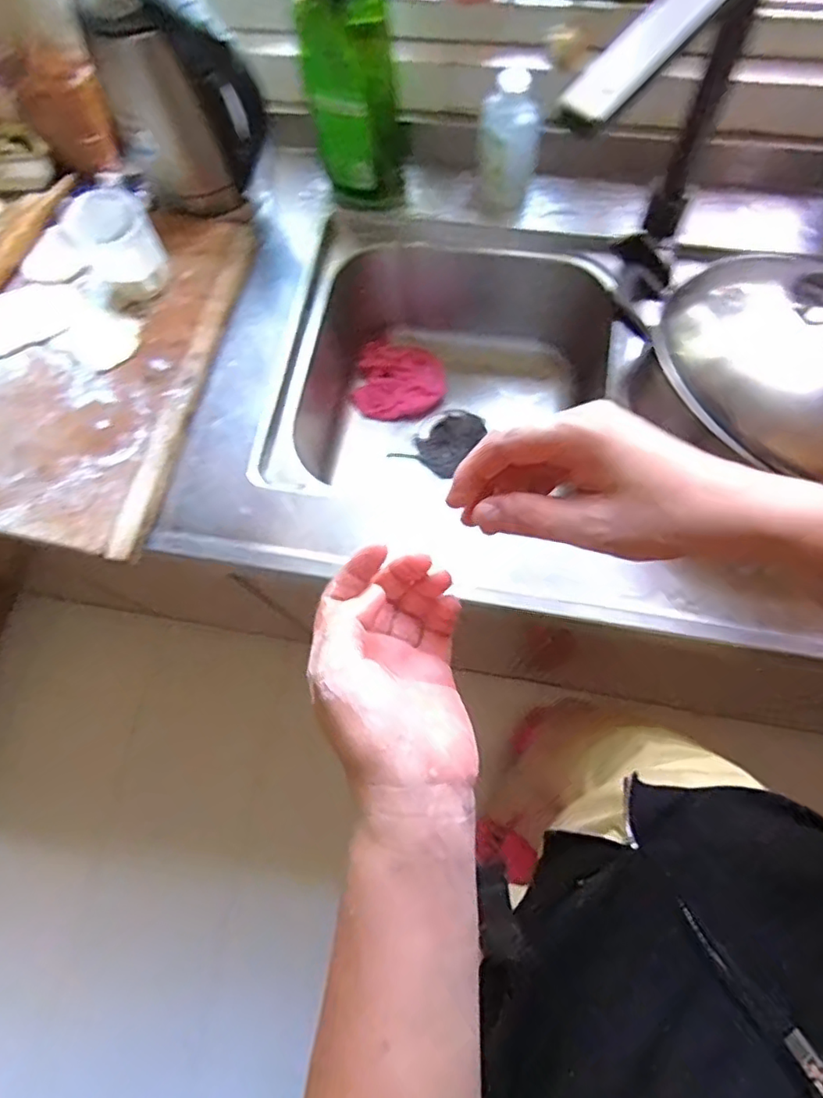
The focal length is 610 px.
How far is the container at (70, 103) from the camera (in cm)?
75.9
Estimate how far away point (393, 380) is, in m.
0.899
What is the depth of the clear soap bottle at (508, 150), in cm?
71.2
